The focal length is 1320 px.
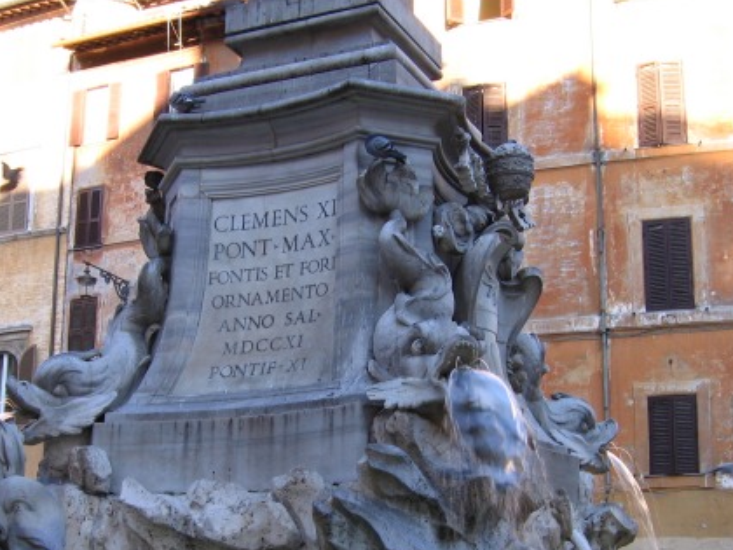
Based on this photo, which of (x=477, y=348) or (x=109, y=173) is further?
(x=109, y=173)

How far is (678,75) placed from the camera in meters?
22.3

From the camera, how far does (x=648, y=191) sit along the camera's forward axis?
22.0m

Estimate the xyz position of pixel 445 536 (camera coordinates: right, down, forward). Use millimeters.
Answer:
(259, 853, 4291)

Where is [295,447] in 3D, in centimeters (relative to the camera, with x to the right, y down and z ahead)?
(-25, 62, 471)

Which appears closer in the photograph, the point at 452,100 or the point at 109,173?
the point at 452,100

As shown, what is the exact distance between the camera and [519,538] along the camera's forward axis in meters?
4.64

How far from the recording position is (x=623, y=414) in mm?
20977

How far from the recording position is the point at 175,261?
5.58 m

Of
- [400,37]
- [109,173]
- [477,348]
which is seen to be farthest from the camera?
[109,173]

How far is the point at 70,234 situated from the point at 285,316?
21.4 metres

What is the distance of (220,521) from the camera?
4.64m

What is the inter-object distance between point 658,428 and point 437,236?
53.3 ft

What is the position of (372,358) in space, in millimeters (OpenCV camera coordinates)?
(22, 308, 4860)

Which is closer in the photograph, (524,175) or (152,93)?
(524,175)

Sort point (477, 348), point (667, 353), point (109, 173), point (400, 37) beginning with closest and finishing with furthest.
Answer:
point (477, 348) < point (400, 37) < point (667, 353) < point (109, 173)

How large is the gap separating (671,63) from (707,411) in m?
5.88

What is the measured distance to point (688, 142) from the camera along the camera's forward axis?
21.9 meters

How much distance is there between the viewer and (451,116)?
17.9 feet

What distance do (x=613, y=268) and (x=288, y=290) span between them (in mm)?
16969

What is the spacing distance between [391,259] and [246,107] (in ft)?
3.42

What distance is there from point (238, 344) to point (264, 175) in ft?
2.47

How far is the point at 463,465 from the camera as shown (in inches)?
173
